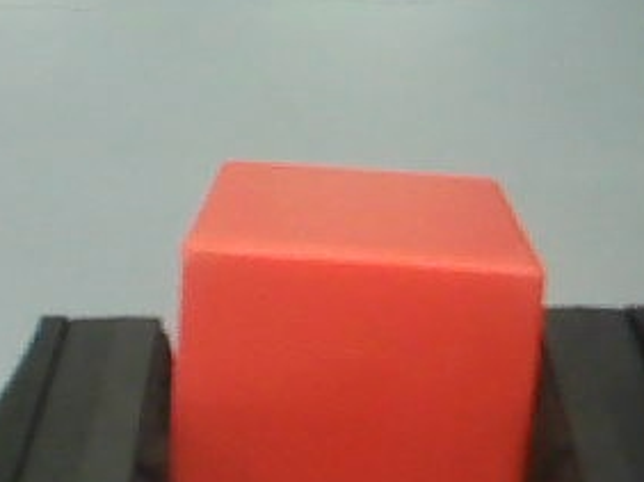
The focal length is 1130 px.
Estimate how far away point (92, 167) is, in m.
1.52
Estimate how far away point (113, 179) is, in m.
1.50
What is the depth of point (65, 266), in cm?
137.3
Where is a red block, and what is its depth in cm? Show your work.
Location: (361, 343)
Edges: (177, 369), (533, 393)
Size in the image = √((533 − 177)² + (393 − 369)²) = 357 px
True size ≈ 3.6 cm
Depth = focal length × true size ÷ size in the image = 1130 × 3.6 ÷ 357 = 11.4 cm
